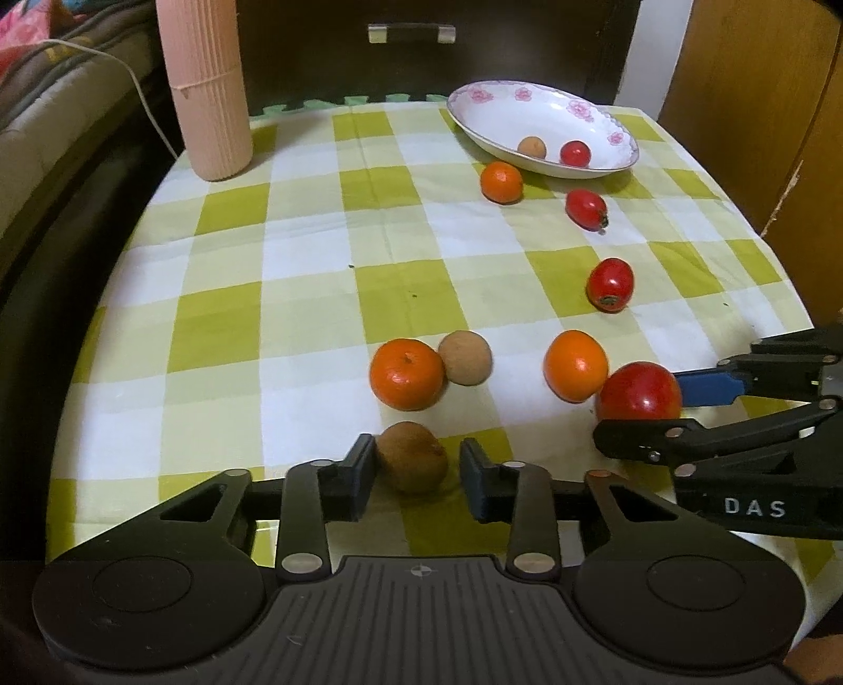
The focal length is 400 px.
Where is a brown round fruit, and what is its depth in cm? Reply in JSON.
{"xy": [411, 455], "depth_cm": 14.2}
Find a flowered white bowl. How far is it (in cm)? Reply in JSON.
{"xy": [499, 113], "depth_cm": 34.3}
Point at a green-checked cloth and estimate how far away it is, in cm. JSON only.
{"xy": [253, 295], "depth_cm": 21.4}
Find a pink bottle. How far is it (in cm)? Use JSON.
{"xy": [215, 129], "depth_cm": 23.7}
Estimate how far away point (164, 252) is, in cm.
22.9
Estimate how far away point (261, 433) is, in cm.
17.0
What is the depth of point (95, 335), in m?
0.185
